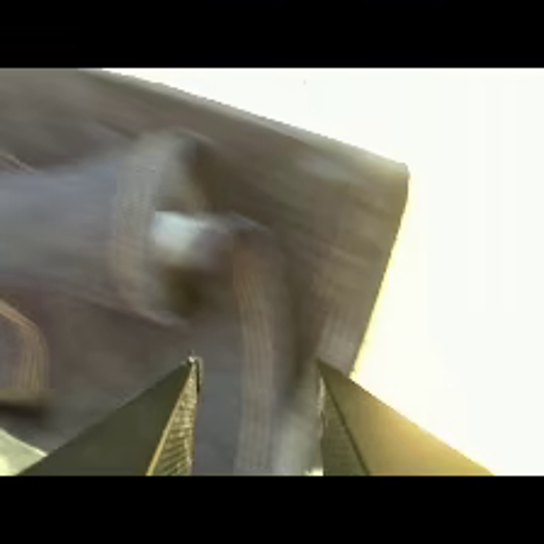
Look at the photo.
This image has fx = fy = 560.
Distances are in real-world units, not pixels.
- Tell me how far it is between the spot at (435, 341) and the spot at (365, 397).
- about 12.3 cm
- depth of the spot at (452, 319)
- about 24.1 cm
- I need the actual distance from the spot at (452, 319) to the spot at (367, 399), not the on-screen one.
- about 12.4 cm
